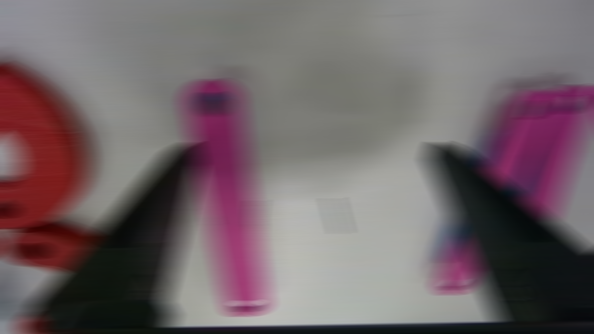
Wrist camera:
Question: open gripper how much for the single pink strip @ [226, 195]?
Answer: Somewhere near 20 millimetres.

